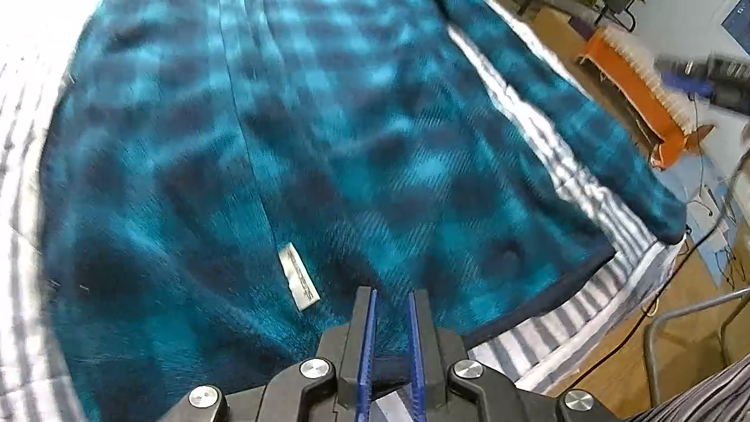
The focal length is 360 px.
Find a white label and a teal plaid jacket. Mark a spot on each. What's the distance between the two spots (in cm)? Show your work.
White label: pixel (296, 277), depth ≈ 16.4 cm
Teal plaid jacket: pixel (296, 118), depth ≈ 21.1 cm
Difference across the image ≈ 9.0 cm
Depth difference = 21.1 - 16.4 = 4.7 cm
Distance = sqrt(difference across the image^2 + depth difference^2) = sqrt(9.0^2 + 4.7^2) = 10.2 cm
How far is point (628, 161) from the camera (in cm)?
39.8
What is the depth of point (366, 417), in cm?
7.2
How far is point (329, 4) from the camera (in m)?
0.350
